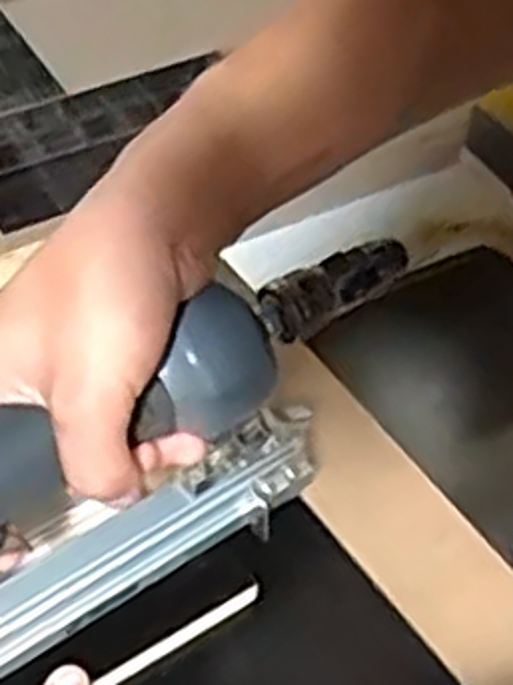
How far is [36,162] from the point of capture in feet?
4.901

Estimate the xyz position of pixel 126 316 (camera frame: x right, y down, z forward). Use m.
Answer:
(-0.042, -0.008, 0.366)

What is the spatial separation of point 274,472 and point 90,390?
15.6cm

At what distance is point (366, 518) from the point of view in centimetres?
58.9

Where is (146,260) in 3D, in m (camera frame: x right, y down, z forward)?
(-0.036, -0.027, 0.371)

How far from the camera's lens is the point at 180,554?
0.480 meters

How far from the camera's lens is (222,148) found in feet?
1.268

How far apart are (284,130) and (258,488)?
0.167 metres

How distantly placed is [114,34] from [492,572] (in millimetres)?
1316

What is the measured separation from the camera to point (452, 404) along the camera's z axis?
1626 millimetres

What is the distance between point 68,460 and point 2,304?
60 mm

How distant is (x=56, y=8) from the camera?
1723 mm

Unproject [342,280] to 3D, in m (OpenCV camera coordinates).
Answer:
(0.032, -0.024, 0.444)

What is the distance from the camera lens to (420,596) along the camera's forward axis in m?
0.568

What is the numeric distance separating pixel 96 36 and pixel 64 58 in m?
0.064

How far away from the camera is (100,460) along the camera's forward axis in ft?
1.208

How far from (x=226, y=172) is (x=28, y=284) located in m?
0.077

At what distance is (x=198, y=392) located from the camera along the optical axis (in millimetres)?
404
